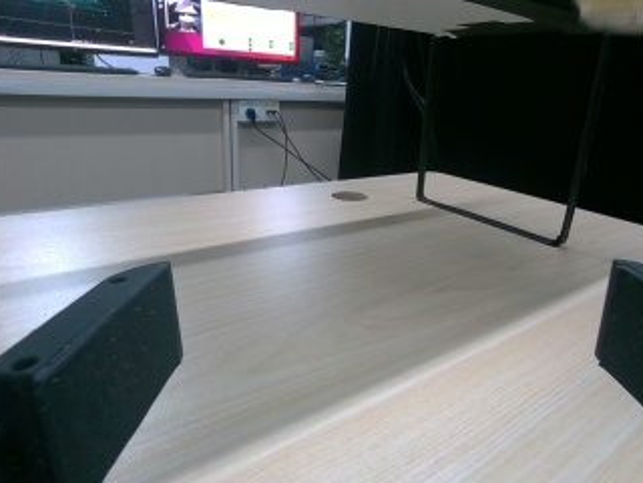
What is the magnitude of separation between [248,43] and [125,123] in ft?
2.806

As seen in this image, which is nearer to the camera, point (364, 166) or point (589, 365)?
point (589, 365)

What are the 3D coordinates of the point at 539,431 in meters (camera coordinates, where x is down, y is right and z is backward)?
(0.085, 0.097, -0.187)

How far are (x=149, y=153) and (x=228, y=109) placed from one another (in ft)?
1.098

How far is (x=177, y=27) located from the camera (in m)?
2.033

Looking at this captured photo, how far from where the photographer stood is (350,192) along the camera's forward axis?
23.47 inches

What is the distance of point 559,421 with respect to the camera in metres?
0.193

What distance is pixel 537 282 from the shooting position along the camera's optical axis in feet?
1.112

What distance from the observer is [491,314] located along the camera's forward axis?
28.6 centimetres

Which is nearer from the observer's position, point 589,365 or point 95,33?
point 589,365

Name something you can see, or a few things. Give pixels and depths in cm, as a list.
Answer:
- wooden table (348, 333): 25.9 cm

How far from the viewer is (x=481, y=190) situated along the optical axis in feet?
2.162

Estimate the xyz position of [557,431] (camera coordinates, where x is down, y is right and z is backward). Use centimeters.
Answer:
(8.5, 10.6, -18.7)

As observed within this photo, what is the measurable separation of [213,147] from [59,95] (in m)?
0.521

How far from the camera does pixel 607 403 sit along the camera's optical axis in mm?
205

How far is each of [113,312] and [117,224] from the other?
0.376 meters

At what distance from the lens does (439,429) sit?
0.188 meters
